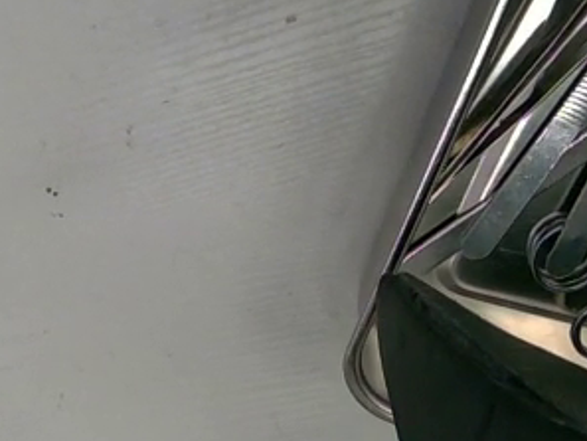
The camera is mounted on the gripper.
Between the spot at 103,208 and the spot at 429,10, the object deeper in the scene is the spot at 103,208.
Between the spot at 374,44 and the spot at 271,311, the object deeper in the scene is the spot at 271,311.
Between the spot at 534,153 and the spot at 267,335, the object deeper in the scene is the spot at 267,335.
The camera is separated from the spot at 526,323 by 0.312 meters.
